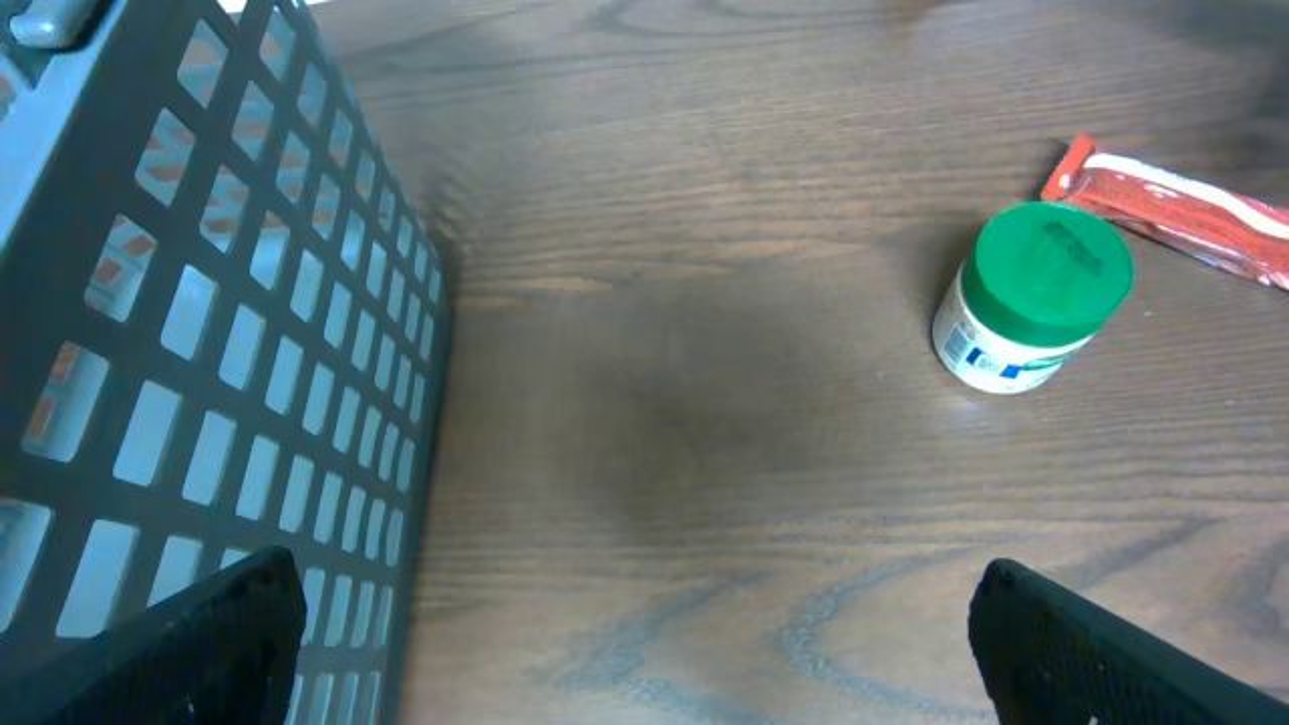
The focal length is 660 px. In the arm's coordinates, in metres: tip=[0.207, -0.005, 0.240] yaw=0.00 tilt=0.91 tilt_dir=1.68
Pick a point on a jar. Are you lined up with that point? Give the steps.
Jar: pixel (1040, 288)
Spot straight below the gripper: (715, 653)
Gap right in the picture ~ 0.152 m
Gap up in the picture ~ 0.145 m
Picture right, in the arm's axes = (cos(yaw), sin(yaw)) = (cos(0.00), sin(0.00)) = (1.000, 0.000)
Picture up, in the arm's axes = (-sin(yaw), cos(yaw)) = (0.000, 1.000)
Move = gap right * picture right + gap up * picture up = 0.152 * (1.000, 0.000) + 0.145 * (0.000, 1.000) = (0.152, 0.145) m
New position = tip + move = (0.207, -0.005) + (0.152, 0.145) = (0.359, 0.140) m
Length of the move = sqrt(0.152**2 + 0.145**2) = 0.210 m
Lined up (within 0.02 m)? 0.210 >= 0.02, so no
